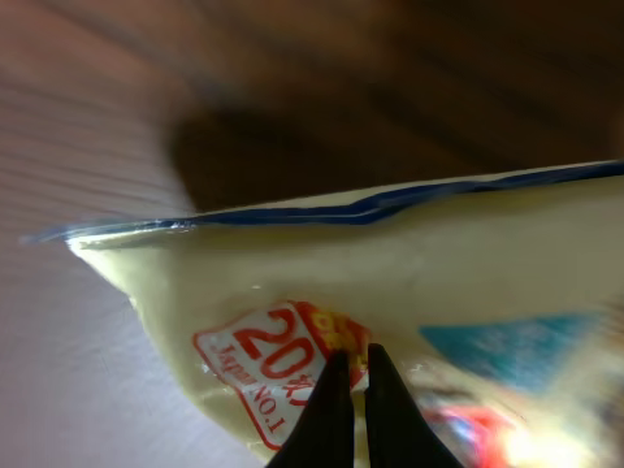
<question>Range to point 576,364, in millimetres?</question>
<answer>about 130 millimetres</answer>
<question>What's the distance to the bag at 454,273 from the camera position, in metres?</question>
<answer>about 0.120 metres</answer>
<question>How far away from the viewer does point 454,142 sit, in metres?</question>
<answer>about 0.114 metres</answer>
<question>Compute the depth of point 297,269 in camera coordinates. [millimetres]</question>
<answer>about 114 millimetres</answer>
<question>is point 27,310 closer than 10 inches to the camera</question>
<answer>yes</answer>
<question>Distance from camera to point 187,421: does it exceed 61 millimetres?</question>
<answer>yes</answer>
